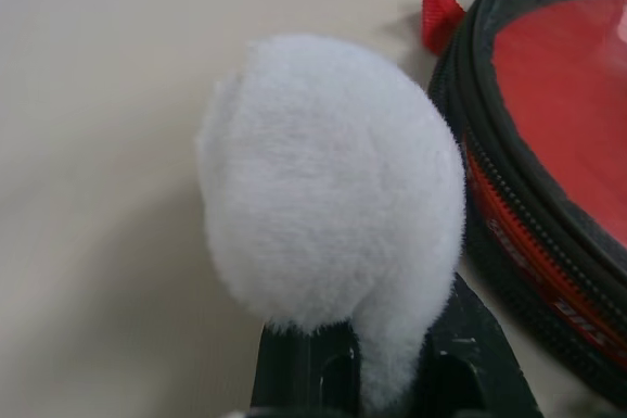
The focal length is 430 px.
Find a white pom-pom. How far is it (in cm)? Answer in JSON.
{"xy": [334, 188], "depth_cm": 5.7}
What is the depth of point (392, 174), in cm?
5.8
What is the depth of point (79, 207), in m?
0.112
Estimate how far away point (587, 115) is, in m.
0.124
